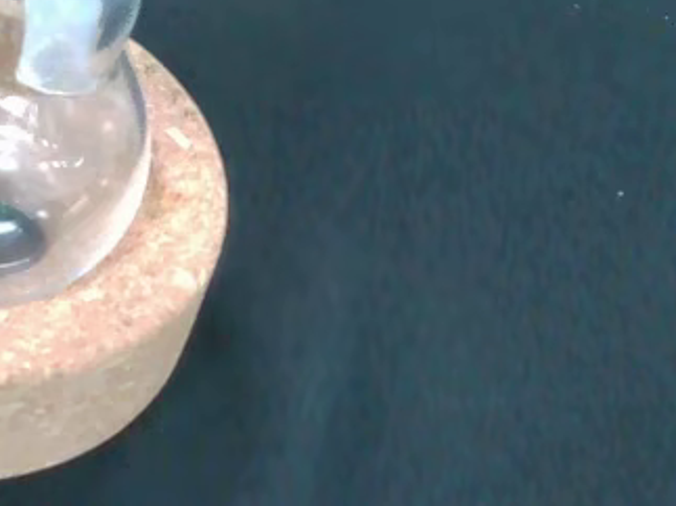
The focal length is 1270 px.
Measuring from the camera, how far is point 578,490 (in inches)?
8.63

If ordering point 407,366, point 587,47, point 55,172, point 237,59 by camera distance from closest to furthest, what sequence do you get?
point 55,172
point 407,366
point 237,59
point 587,47

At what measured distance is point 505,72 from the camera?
283 millimetres

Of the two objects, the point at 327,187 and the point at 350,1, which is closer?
the point at 327,187

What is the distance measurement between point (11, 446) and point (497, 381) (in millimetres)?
89

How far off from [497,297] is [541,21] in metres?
0.085

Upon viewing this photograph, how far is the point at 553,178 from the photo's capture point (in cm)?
26.6

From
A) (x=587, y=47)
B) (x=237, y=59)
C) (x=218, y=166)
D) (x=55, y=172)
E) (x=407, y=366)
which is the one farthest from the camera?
(x=587, y=47)

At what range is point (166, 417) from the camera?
8.13 inches

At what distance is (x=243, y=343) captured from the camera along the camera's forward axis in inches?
8.64

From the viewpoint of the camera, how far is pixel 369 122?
10.29 inches

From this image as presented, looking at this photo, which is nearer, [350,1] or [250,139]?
[250,139]

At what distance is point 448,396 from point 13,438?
7.9 cm

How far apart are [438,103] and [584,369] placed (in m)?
0.068

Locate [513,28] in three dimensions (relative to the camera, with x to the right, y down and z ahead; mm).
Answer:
(40, -51, 293)

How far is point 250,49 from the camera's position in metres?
0.265

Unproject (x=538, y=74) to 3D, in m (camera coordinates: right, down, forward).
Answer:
(0.044, -0.040, 0.285)

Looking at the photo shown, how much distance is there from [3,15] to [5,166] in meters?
0.022

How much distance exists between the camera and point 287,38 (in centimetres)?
27.0

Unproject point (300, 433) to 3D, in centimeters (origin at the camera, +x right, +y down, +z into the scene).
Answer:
(-0.6, 3.0, 21.1)

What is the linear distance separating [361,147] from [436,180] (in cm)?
1.6

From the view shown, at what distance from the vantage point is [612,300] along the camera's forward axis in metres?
0.249

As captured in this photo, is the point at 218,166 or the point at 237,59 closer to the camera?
the point at 218,166
